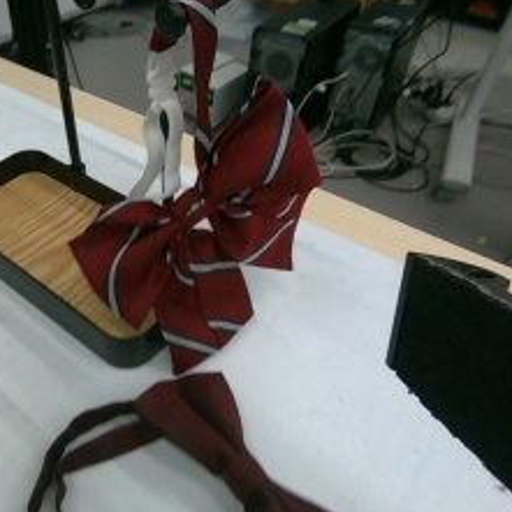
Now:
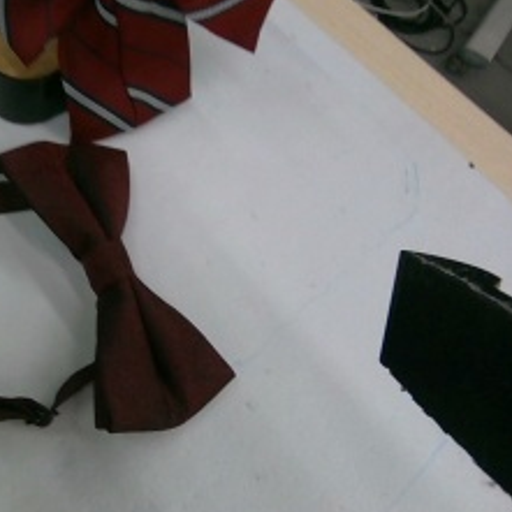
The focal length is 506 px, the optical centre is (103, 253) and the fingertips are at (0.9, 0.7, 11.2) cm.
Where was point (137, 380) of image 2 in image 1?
out of view
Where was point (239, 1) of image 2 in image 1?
[273, 241]
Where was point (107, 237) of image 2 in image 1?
[236, 450]
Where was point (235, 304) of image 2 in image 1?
[358, 484]
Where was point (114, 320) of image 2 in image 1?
out of view
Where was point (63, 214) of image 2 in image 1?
[196, 438]
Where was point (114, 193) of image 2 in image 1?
[226, 410]
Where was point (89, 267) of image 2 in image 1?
[229, 480]
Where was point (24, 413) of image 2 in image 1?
out of view
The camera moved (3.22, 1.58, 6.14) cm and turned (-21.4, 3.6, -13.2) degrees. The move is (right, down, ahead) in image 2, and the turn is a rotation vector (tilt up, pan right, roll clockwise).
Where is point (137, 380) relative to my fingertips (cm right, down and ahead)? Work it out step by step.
Same point in image 1: out of view, so can't triangulate
Depth: about 16.6 cm
Right of the camera = (x - centre x) * depth / focal length = (137 - 103) * 16.6 / 506 = 1.1 cm
Down from the camera = (y - centre y) * depth / focal length = (380 - 253) * 16.6 / 506 = 4.2 cm
From the fingertips = (right, down, depth) - fingertips = (1.1, 4.2, 16.6) - (0.9, 0.7, 11.2) = (0.2, 3.5, 5.4) cm
Would closing now pinch that exact spot? no
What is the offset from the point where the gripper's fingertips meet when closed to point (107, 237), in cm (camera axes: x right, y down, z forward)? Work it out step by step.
Same point in image 1: (236, 450)
Lens distortion: small
Corrected for the turn = (236, 450) rotated by (21.4, -3.6, 13.2) degrees = (170, 271)
Shift in x = 170 - 107 = 63 px
Pixels from centre = 170 - 103 = 67 px
Depth = (focal length * move right - pixels from centre * move ahead) / shift = (506 * 3.22 - 67 * 6.14) / 63 = (1629.32 - 411.38) / 63 = 1217.94 / 63 = 19.3 cm
Right of the camera = (x - centre x) * depth / focal length = (107 - 103) * 19.3 / 506 = 0.2 cm
Down from the camera = (y - centre y) * depth / focal length = (237 - 253) * 19.3 / 506 = -0.6 cm
From the fingertips = (right, down, depth) - fingertips = (0.2, -0.6, 19.3) - (0.9, 0.7, 11.2) = (-0.7, -1.3, 8.1) cm
Would closing now pinch that exact spot? no
